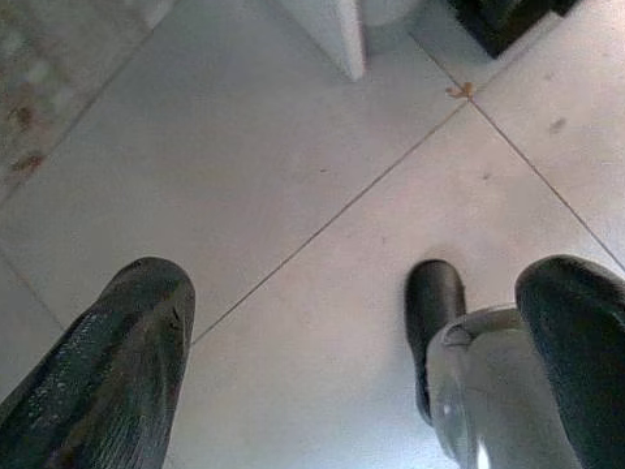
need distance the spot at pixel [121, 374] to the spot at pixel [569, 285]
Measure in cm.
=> Roughly 6.9 cm
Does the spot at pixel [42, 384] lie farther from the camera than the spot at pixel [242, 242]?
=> No
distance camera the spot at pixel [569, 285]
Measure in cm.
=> Roughly 8.5 cm
